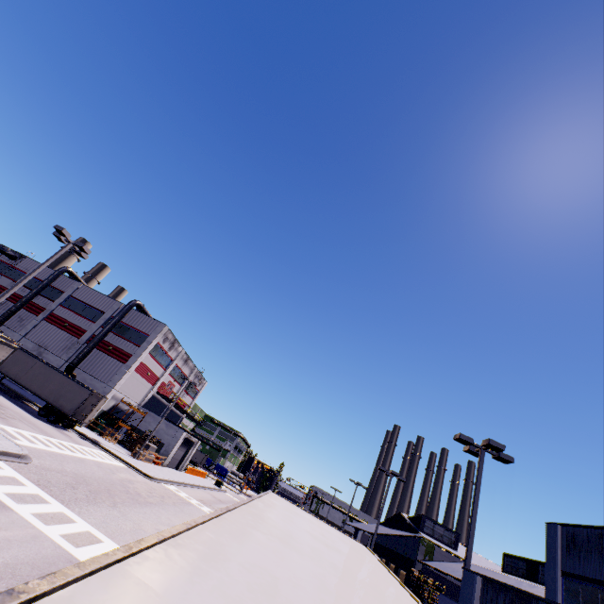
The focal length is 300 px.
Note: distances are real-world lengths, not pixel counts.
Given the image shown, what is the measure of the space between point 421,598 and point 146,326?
42.9 meters

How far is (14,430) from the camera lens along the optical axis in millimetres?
19203

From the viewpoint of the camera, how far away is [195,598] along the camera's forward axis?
136 cm

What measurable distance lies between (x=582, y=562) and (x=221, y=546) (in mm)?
23947

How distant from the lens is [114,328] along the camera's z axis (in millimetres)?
42344

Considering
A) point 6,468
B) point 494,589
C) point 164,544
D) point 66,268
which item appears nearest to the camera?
point 164,544

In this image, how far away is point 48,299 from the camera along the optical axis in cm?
4456

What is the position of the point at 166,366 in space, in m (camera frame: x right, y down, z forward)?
(-21.16, 10.10, 47.19)

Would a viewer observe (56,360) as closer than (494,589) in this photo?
No

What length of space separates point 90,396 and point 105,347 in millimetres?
13034

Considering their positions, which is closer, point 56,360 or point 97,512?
point 97,512

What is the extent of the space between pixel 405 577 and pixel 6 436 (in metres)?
45.3

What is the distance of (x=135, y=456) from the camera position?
33.5 metres

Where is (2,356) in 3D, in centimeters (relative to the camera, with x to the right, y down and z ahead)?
(-946, 171, 953)

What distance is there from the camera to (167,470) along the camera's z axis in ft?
130

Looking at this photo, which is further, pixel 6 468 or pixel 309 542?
pixel 6 468

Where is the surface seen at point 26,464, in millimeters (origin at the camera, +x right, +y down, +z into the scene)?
(-13507, 7993, 14828)

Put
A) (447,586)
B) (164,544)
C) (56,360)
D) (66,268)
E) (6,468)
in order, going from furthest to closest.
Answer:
(66,268), (56,360), (447,586), (6,468), (164,544)

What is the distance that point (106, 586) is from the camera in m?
1.13

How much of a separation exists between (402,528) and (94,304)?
5643 cm

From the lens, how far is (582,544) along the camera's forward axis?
16.4 meters

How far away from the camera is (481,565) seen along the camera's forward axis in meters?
37.2

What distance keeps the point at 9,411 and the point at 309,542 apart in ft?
99.2
